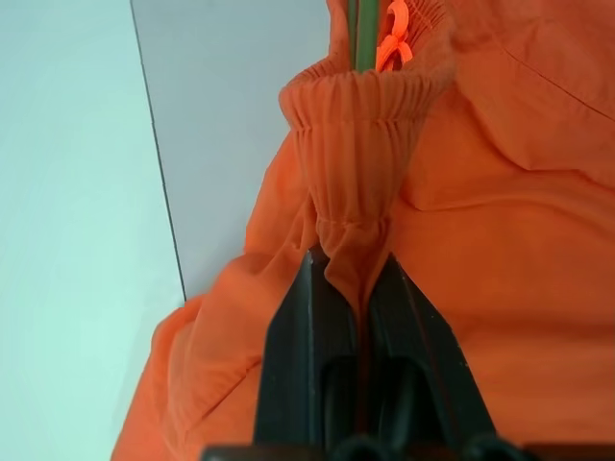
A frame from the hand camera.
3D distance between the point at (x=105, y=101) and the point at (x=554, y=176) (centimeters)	34.5
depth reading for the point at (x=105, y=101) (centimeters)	32.9
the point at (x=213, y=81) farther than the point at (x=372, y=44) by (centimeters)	21.6
